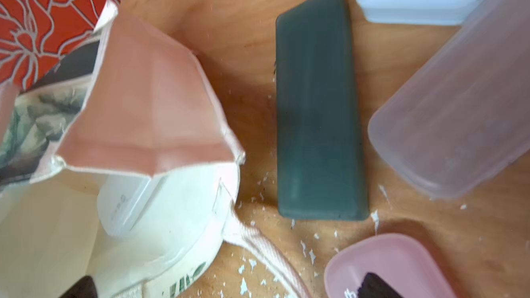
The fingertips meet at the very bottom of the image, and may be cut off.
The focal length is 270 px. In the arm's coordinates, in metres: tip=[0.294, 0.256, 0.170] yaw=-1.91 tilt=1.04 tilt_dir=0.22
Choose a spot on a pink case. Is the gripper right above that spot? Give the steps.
Pink case: at (414, 263)
Spot straight below the gripper: (363, 268)
Gap right in the image: about 0.032 m
Gap up in the image: about 0.005 m
Image right, in the arm's axes = (cos(yaw), sin(yaw)) = (cos(-1.91), sin(-1.91)) = (-0.333, -0.943)
Image up, in the arm's axes = (-sin(yaw), cos(yaw)) = (0.943, -0.333)
Move = gap right * image right + gap up * image up = 0.032 * (-0.333, -0.943) + 0.005 * (0.943, -0.333) = (-0.006, -0.032) m
Target = tip + move = (0.294, 0.256) + (-0.006, -0.032) = (0.288, 0.224) m
Distance to move = sqrt((-0.006)^2 + (-0.032)^2) = 0.033 m
Lined up (within 0.02 m)? 0.033 >= 0.02, so no
